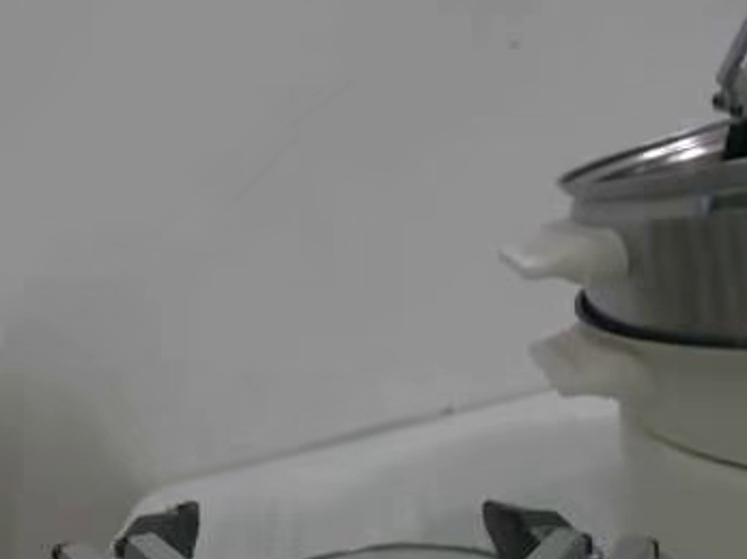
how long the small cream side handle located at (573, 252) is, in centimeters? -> 5.3
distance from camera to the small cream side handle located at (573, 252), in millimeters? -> 329
